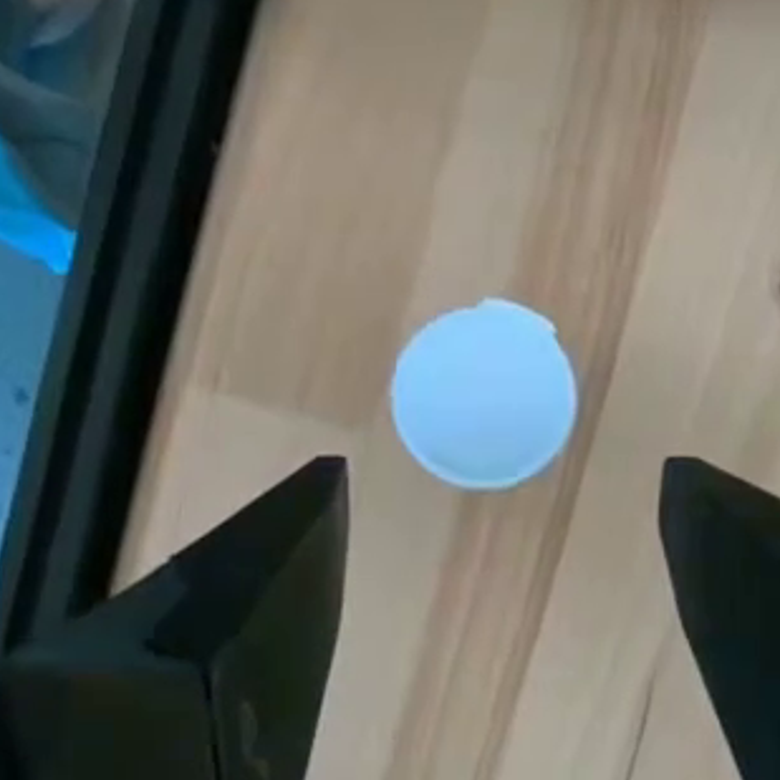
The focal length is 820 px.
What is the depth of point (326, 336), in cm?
18.2
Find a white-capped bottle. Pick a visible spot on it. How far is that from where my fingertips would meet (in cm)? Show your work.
Where the fingertips would meet: pixel (513, 497), depth ≈ 10.9 cm
White-capped bottle: pixel (488, 397), depth ≈ 11.4 cm
Ahead = object depth − fingertip depth = 11.4 − 10.9 = 0.5 cm
Right of the fingertips ≈ -0.3 cm
Down from the fingertips ≈ -1.3 cm
Total distance = √(ahead² + right² + down²) = √(0.5² + (-0.3)² + (-1.3)²) = 1.4 cm
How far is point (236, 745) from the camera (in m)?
0.062
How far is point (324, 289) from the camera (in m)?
0.182
